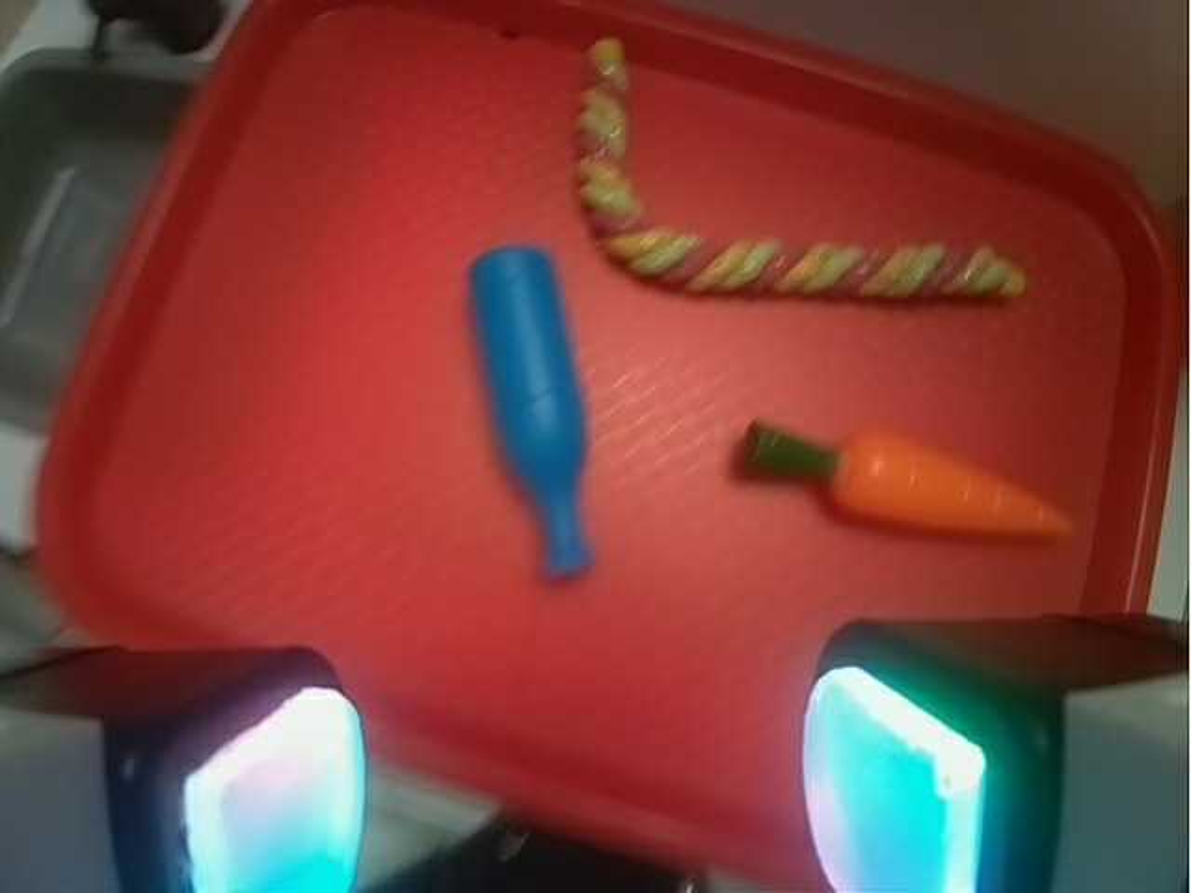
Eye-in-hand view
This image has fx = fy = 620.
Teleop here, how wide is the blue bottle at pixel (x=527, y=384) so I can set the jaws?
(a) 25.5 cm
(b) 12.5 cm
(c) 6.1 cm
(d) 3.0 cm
d
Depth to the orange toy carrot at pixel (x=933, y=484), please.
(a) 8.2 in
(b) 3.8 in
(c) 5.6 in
a
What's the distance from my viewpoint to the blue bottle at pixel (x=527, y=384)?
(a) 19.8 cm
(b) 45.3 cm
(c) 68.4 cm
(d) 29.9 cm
a
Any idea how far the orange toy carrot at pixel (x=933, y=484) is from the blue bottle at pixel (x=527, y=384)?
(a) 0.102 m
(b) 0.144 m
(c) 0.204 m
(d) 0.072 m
b
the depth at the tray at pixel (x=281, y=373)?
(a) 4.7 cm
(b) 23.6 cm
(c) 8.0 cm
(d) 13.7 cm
b
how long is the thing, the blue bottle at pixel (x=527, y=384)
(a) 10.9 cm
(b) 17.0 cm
a
